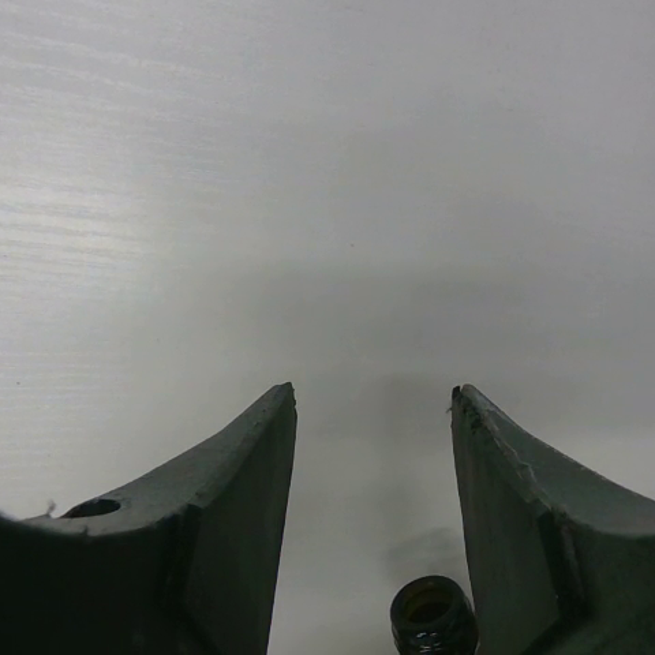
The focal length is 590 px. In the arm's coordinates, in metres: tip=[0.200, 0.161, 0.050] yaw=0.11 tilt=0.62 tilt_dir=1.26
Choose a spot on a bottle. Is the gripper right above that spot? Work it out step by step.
Bottle: pixel (431, 617)
Where the gripper would land: (334, 338)
Gap right in the image ≈ 0.027 m
Gap up in the image ≈ -0.099 m
Image right, in the arm's axes = (cos(yaw), sin(yaw)) = (cos(0.11), sin(0.11)) = (0.994, 0.110)
Image up, in the arm's axes = (-sin(yaw), cos(yaw)) = (-0.110, 0.994)
Move = gap right * image right + gap up * image up = 0.027 * (0.994, 0.110) + (-0.099) * (-0.110, 0.994) = (0.038, -0.095) m
Goal = tip + move = (0.200, 0.161) + (0.038, -0.095) = (0.238, 0.066) m
Length of the move = sqrt(0.038^2 + (-0.095)^2) = 0.102 m
Lined up (within 0.02 m)? 0.102 >= 0.02, so no
